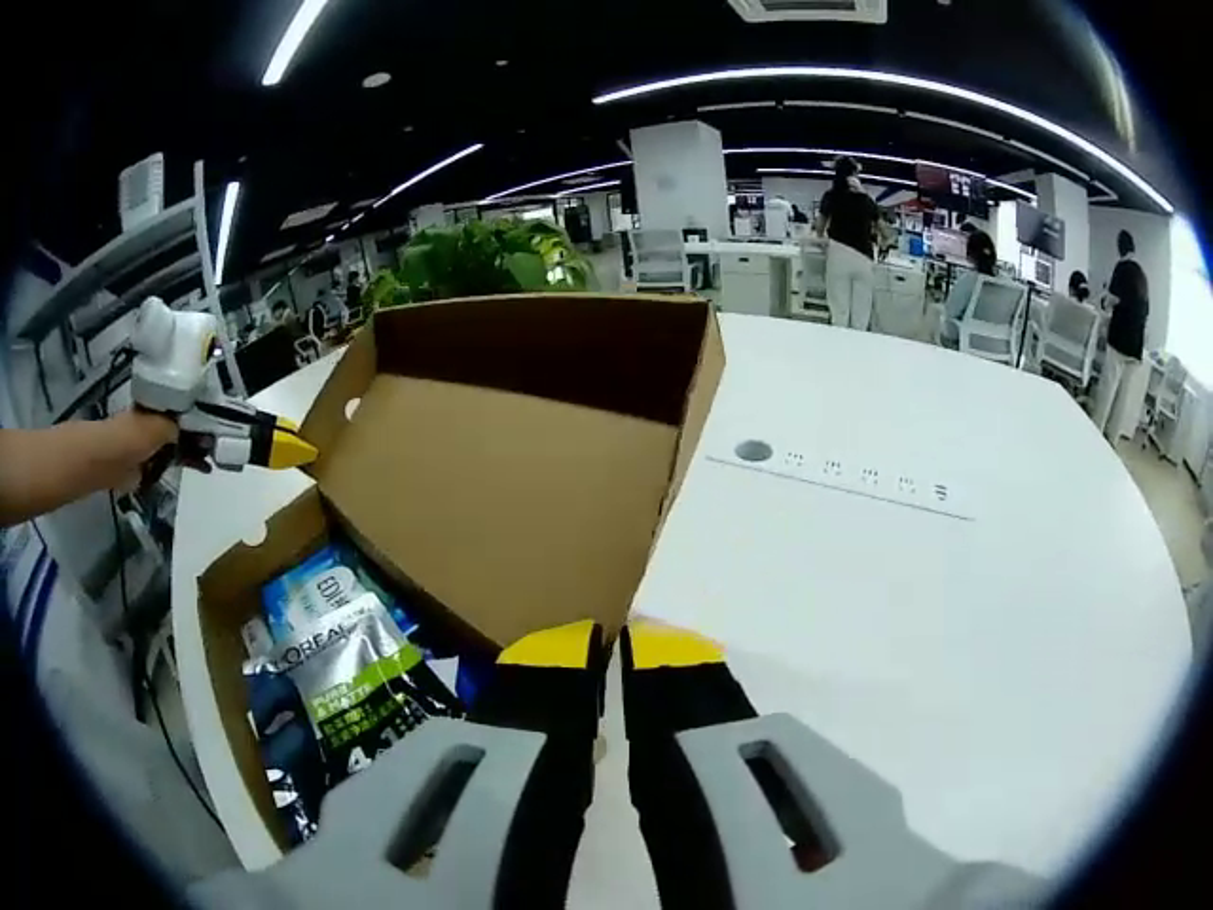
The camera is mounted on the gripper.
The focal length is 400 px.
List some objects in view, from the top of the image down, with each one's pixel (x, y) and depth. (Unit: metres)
green leafy plant: [474, 256]; 0.499 m
white office chair: [660, 262]; 3.007 m
white office chair: [814, 294]; 2.421 m
white office chair: [307, 349]; 4.145 m
open cardboard box: [516, 463]; 0.193 m
blue and white packet: [330, 579]; 0.254 m

